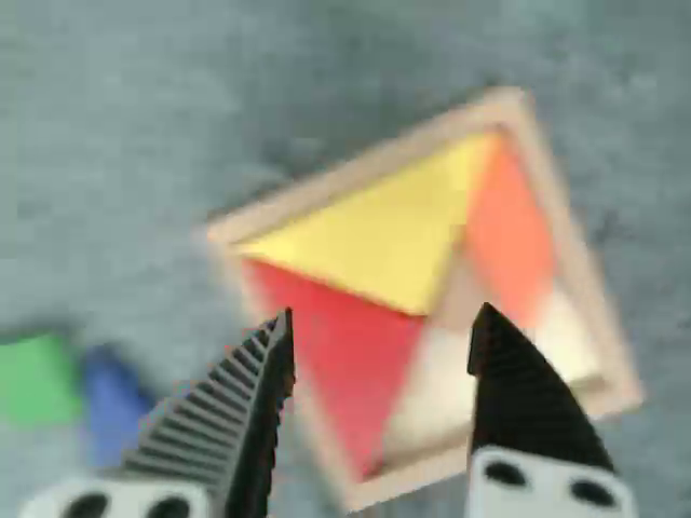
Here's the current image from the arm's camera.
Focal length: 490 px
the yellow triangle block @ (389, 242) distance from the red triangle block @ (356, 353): 4 centimetres
